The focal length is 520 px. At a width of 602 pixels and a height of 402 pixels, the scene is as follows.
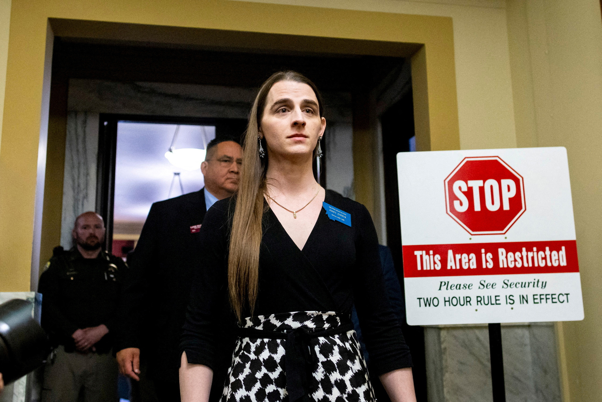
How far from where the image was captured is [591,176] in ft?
7.86

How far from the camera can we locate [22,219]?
100 inches

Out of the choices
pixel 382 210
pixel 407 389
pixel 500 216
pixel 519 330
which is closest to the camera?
pixel 407 389

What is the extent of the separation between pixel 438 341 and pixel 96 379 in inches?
94.6

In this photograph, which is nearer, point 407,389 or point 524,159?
point 407,389

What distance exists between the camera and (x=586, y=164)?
243 centimetres

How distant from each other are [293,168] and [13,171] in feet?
6.10

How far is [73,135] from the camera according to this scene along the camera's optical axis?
14.3 feet

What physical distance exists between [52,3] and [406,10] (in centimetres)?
202

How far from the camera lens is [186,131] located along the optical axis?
595 centimetres

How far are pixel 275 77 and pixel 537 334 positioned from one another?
216 cm

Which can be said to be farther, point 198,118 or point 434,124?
point 198,118

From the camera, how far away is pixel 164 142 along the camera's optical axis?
6.51 m

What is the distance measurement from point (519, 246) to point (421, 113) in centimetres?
140

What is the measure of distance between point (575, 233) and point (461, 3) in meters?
1.73

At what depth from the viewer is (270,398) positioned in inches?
45.2

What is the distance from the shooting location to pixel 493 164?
2.02 m

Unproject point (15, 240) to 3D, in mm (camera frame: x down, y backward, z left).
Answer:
(194, -2529, 1396)

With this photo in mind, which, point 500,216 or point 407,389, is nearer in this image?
point 407,389

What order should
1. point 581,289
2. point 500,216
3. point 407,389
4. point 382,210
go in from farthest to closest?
point 382,210 → point 581,289 → point 500,216 → point 407,389

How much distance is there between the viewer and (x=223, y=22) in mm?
2955

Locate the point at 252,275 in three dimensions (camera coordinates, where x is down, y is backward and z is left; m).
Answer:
(0.17, -1.20, 0.11)

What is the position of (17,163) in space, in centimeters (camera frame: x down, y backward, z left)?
(-19, -258, 142)
